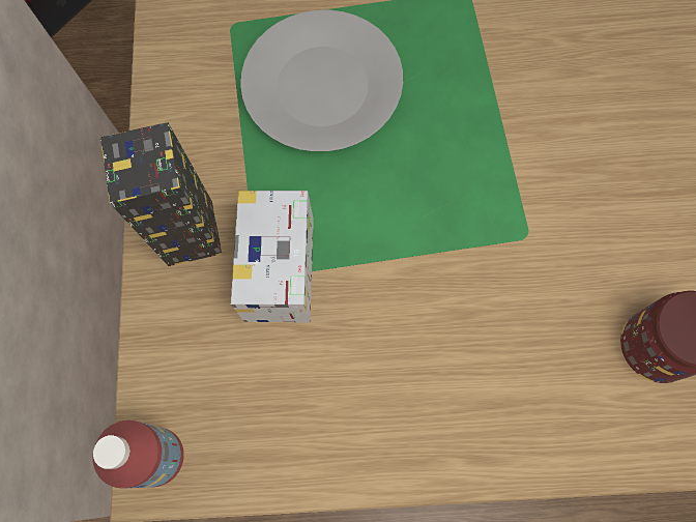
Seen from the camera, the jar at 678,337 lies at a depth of 70 cm.
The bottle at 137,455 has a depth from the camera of 66 cm.
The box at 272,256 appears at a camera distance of 75 cm.
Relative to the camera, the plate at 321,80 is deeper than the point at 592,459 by 15 cm.
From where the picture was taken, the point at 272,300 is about 73 cm away.
